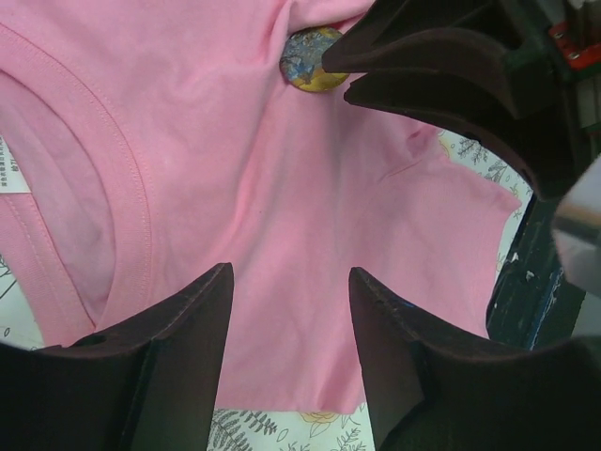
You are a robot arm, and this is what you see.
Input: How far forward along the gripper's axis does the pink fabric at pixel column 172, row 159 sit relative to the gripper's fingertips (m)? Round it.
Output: 0.07 meters along the approach axis.
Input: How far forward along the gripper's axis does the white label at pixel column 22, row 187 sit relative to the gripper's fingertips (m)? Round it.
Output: 0.04 meters along the approach axis.
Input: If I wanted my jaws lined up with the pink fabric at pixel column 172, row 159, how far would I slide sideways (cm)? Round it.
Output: That's 6 centimeters to the left.
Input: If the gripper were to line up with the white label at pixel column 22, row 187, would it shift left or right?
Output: Left, that's it.
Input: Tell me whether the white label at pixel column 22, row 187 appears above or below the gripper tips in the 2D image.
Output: In the 2D image, the white label at pixel column 22, row 187 is above the gripper tips.
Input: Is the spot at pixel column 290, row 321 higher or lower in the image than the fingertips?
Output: In the image, the spot at pixel column 290, row 321 appears lower than the fingertips.
